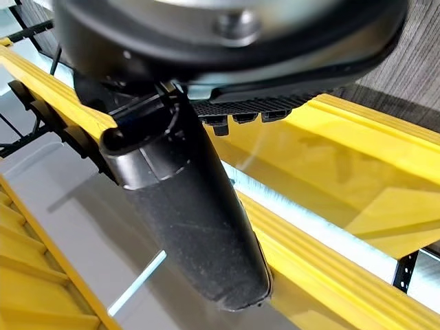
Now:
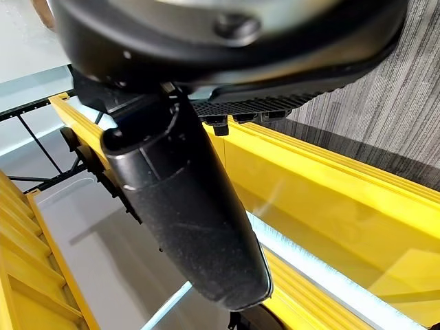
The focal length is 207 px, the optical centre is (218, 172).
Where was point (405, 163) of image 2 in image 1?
[390, 101]
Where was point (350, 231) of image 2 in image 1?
[331, 175]
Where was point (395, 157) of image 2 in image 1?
[380, 96]
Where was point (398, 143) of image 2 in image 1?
[384, 79]
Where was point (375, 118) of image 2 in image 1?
hidden
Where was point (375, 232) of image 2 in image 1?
[355, 175]
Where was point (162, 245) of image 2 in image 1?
on the gripper
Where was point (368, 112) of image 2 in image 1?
hidden
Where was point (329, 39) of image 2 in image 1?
on the gripper
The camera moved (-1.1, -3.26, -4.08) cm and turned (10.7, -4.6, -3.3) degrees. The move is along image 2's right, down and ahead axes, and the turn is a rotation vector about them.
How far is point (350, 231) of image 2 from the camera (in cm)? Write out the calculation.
Match in image 1: (331, 175)
Lens distortion: small
Corrected for the turn = (331, 175) rotated by (-10.7, 4.6, 3.3) degrees = (355, 223)
Disparity in y = 223 - 231 = -8 px, too small to triangulate
Depth ≈ 66.9 cm
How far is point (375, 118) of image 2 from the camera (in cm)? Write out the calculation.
Match in image 1: hidden, so can't triangulate
Depth ≈ 62.2 cm
